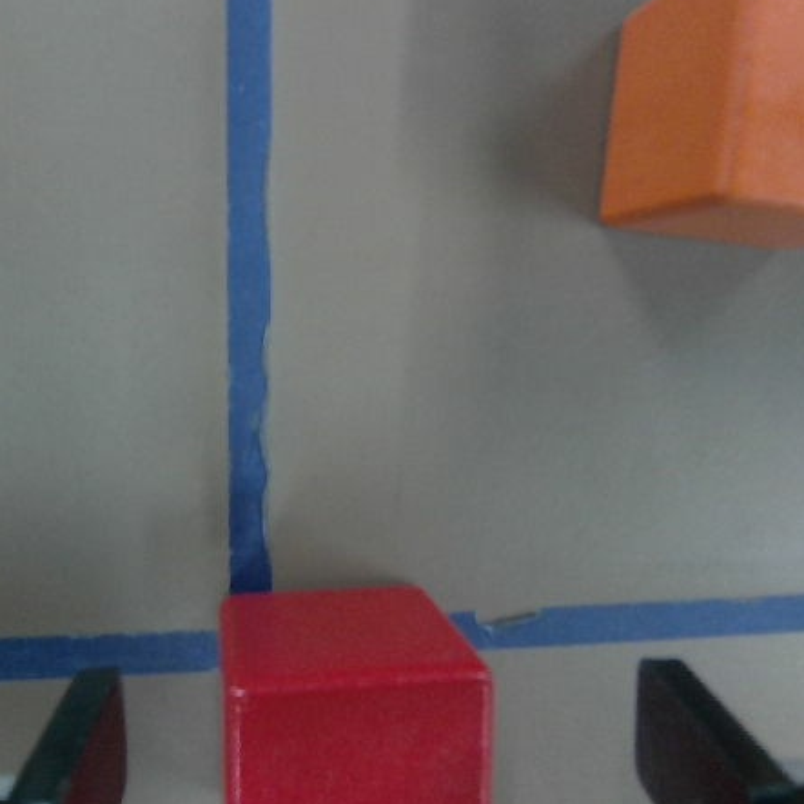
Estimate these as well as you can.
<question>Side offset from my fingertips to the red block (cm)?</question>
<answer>Left: 0.3 cm.</answer>
